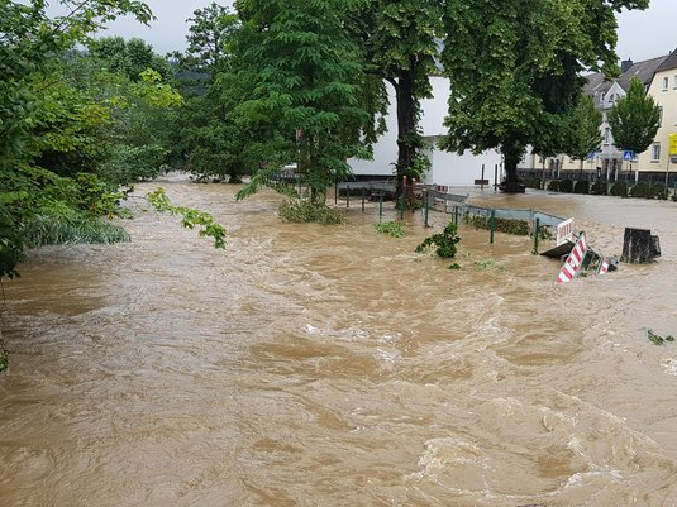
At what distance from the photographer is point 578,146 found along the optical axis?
36542 millimetres

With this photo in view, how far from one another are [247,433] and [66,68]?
4.49 metres

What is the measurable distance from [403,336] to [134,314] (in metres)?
4.20

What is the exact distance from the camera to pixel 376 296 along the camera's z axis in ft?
46.2

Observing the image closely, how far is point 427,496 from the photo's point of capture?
574 cm

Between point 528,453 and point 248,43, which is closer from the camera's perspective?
point 528,453

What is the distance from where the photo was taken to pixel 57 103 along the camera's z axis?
7.37m

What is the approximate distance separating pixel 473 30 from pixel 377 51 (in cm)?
377

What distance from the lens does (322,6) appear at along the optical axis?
2537 cm

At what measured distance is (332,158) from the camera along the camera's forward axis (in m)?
27.6

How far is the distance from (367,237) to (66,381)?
15503mm

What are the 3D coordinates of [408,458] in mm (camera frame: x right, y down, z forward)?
(584, 1717, 6459)

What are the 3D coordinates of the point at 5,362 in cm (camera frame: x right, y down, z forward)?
(-298, 98, 715)

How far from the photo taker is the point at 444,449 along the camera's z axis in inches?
260

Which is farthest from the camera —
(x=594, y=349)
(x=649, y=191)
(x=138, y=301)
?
(x=649, y=191)

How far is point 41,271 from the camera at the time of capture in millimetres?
15547

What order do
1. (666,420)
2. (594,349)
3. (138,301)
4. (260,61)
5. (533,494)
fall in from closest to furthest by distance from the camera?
(533,494) < (666,420) < (594,349) < (138,301) < (260,61)

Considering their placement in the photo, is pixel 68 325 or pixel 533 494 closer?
pixel 533 494

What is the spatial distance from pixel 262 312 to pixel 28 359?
13.2ft

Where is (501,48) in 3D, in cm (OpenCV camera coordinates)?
(615, -772, 2908)

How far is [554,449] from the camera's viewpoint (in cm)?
670

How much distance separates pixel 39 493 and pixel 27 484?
0.19 metres

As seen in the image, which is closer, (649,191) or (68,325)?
(68,325)
